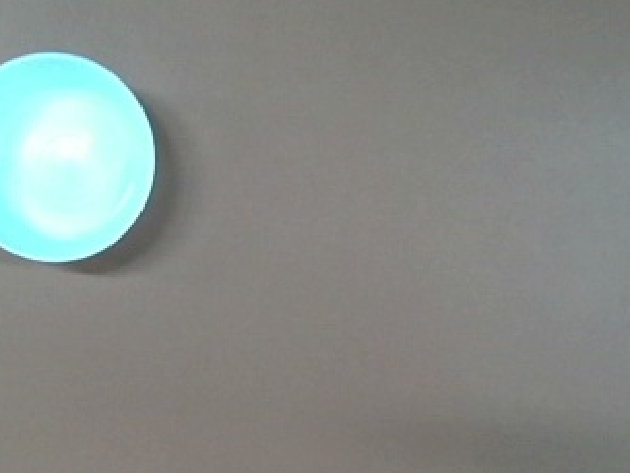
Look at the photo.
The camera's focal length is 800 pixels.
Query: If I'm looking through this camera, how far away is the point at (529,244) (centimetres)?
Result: Estimated at 52.8 cm.
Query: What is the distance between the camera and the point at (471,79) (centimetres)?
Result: It's 52.3 cm away.
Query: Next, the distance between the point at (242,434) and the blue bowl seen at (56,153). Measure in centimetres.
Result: Close to 21.5 cm.
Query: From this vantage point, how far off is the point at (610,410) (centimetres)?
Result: About 53.4 cm.
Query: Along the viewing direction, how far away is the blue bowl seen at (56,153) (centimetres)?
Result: Estimated at 49.6 cm.
